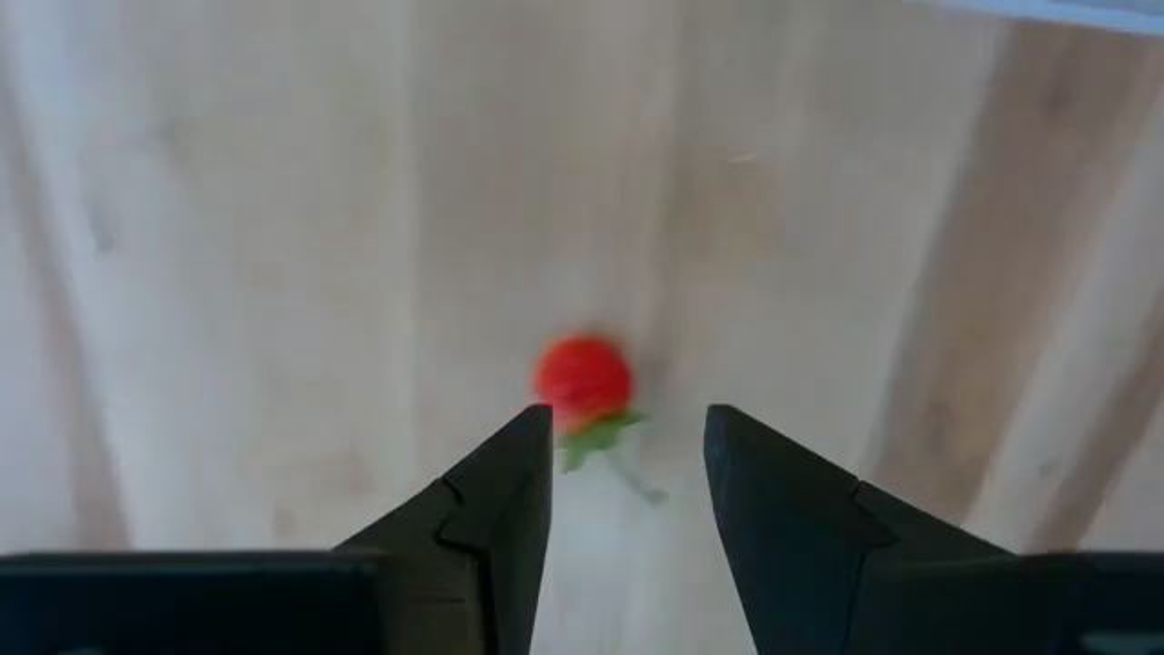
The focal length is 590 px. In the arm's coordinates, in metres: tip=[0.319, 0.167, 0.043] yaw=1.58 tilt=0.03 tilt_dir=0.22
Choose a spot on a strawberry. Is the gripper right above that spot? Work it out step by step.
Strawberry: at (584, 379)
Where the gripper would land: (623, 330)
Offset right in the image ~ -0.010 m
Offset up in the image ~ -0.012 m
Image right, in the arm's axes = (cos(yaw), sin(yaw)) = (cos(1.58), sin(1.58)) = (-0.009, 1.000)
Image up, in the arm's axes = (-sin(yaw), cos(yaw)) = (-1.000, -0.009)
Move = offset right * image right + offset up * image up = -0.010 * (-0.009, 1.000) + (-0.012) * (-1.000, -0.009) = (0.012, -0.010) m
Goal = tip + move = (0.319, 0.167) + (0.012, -0.010) = (0.331, 0.157) m
Distance to move = sqrt(0.012**2 + (-0.010)**2) = 0.016 m
Lined up (within 0.02 m)? 0.016 < 0.02, so yes
